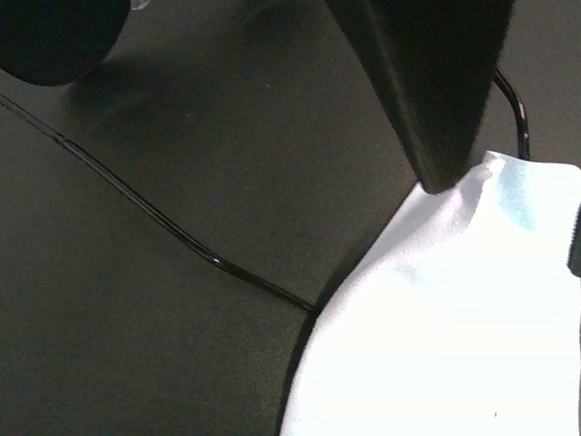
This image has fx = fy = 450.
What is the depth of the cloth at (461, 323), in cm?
15.8
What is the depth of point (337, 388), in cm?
14.8
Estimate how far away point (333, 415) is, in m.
0.15
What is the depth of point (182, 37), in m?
0.18
